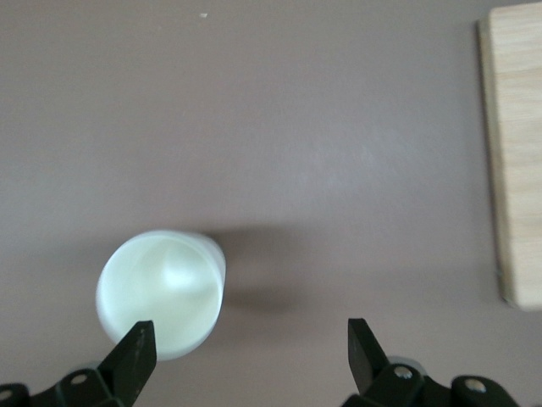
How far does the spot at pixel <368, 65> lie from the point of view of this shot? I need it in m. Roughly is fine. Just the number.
0.27
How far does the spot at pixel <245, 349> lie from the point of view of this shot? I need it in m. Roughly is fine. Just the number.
0.28
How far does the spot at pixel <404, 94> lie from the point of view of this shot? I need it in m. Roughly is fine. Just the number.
0.27
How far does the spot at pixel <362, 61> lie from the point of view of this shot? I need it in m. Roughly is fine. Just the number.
0.27
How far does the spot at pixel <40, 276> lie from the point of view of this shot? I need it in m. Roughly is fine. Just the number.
0.28
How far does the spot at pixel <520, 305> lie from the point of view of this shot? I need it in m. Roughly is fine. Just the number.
0.26
